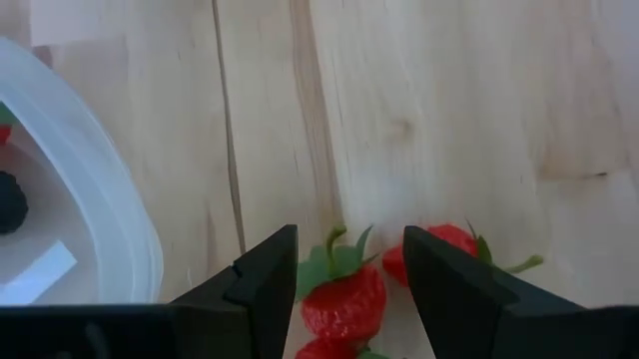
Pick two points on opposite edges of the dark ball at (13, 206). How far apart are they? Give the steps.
True size ≈ 2.2 cm
Endpoints: (13, 177), (13, 231)
Size in the image = 231 - 177 = 54 px
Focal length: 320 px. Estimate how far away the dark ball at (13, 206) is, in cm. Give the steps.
Depth = focal length · true size / size in the image = 320 · 2.2 / 54 = 13.0 cm
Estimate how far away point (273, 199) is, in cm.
14.1
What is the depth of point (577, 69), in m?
0.15
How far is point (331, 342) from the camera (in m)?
0.12
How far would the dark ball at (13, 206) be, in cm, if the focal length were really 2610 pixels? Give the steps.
Depth = focal length · true size / size in the image = 2610 · 2.2 / 54 = 106.3 cm
